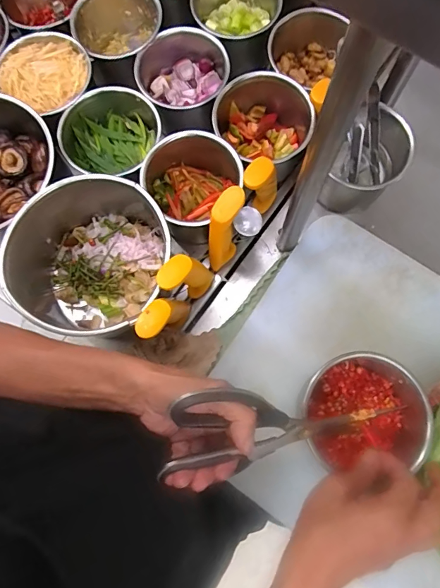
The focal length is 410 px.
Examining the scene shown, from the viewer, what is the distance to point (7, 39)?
0.532m

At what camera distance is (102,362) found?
1.192ft

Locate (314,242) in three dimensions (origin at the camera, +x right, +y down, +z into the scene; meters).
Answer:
(0.121, -0.066, 0.523)

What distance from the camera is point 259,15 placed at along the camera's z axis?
57.5 centimetres

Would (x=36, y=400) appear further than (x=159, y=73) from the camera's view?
No

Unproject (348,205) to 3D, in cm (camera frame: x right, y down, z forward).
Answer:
(17.3, -11.9, 54.6)

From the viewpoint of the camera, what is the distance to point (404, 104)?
0.598 metres

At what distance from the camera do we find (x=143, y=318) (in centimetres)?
40.9

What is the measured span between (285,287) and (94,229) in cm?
25.9

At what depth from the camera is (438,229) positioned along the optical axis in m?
0.552

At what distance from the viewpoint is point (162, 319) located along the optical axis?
0.416 meters

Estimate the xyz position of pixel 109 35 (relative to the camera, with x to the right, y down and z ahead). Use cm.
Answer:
(-16.2, -38.0, 60.0)

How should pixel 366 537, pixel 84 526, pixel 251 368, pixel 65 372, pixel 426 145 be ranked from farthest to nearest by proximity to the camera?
1. pixel 426 145
2. pixel 251 368
3. pixel 65 372
4. pixel 366 537
5. pixel 84 526

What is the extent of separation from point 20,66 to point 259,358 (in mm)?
472

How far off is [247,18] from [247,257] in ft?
1.089

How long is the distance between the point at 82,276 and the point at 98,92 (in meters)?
0.233

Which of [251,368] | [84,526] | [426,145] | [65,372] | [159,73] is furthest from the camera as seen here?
[426,145]

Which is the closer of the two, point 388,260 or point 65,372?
point 65,372

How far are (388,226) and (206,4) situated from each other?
40.6 centimetres

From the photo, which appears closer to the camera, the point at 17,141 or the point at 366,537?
the point at 366,537

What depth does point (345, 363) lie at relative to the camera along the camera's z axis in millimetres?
461

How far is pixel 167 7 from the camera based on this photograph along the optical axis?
53.1 centimetres

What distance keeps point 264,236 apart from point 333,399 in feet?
0.755
